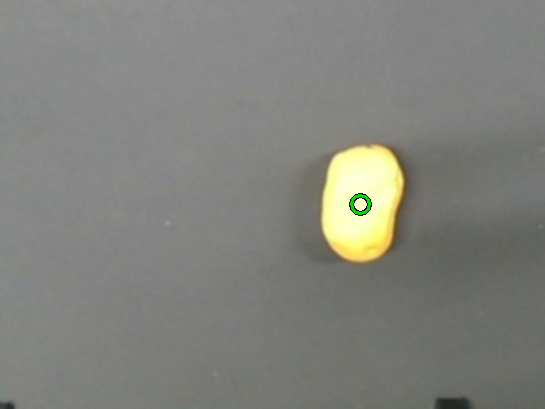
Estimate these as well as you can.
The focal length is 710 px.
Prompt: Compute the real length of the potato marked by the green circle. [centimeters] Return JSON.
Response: {"answer_cm": 9.2}

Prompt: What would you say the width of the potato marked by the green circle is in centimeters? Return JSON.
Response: {"answer_cm": 6.0}

